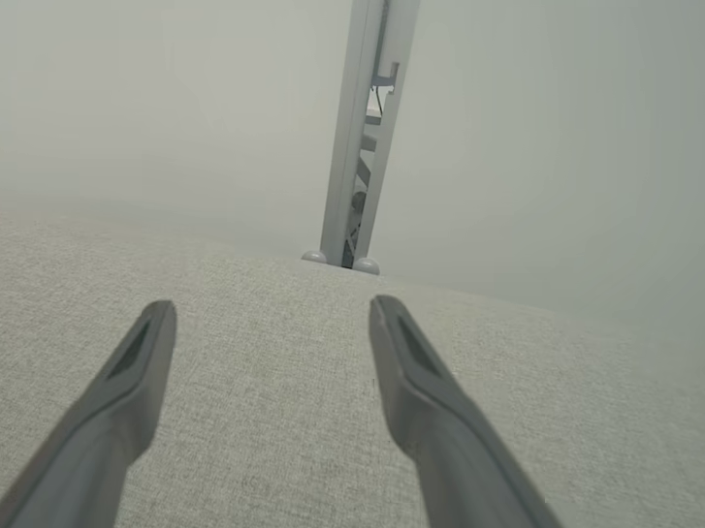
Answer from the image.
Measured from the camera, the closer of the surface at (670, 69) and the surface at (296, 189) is the surface at (670, 69).
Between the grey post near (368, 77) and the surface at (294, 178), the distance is 161 millimetres.
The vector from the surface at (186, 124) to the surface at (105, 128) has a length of 131 millimetres.
